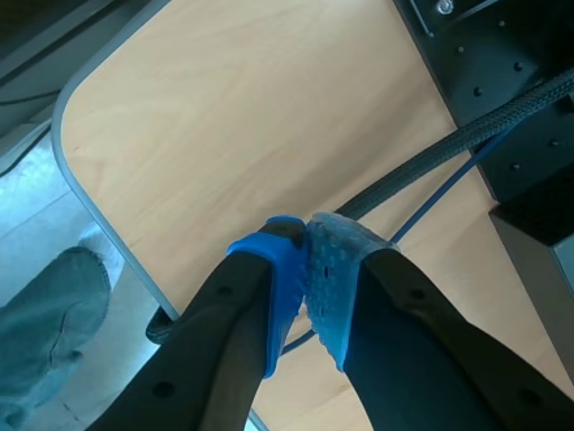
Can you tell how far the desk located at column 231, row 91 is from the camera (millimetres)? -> I'd estimate 335 mm.
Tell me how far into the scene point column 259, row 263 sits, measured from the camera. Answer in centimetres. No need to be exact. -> 10 cm or so.
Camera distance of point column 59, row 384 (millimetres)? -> Around 746 mm.
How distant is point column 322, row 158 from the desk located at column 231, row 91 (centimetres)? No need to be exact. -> 8 cm
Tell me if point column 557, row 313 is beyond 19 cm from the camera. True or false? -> true
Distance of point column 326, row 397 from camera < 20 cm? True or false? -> false
